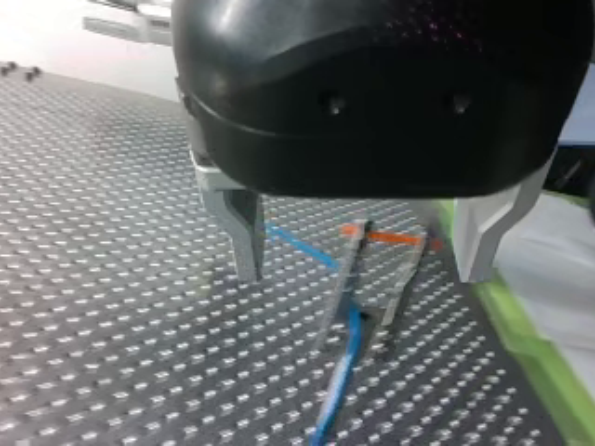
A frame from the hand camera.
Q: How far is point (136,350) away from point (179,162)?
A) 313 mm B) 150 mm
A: A
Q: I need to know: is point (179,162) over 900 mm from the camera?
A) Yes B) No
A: B
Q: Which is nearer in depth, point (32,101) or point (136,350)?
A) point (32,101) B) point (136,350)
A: B
